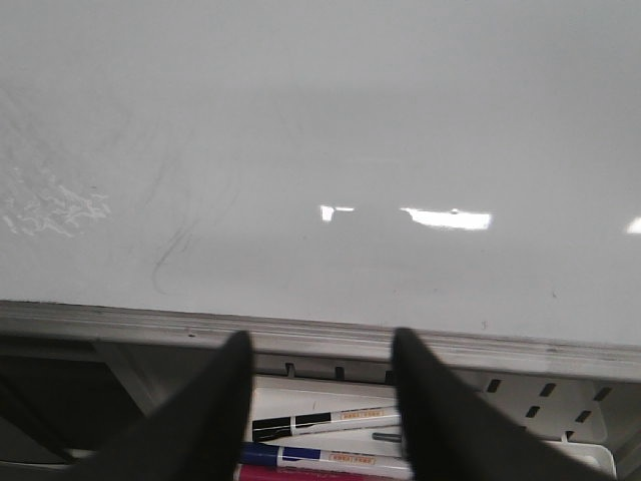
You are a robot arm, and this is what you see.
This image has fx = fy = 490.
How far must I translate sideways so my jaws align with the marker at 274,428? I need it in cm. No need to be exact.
Left by 4 cm.
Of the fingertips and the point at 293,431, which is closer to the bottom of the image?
The point at 293,431.
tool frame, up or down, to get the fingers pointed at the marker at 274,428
Down.
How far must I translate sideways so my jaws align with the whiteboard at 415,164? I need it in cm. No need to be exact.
Right by 5 cm.
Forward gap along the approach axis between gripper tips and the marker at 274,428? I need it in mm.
About 213 mm.
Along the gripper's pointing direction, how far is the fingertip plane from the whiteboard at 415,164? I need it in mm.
About 148 mm.
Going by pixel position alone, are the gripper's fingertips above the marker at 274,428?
Yes.
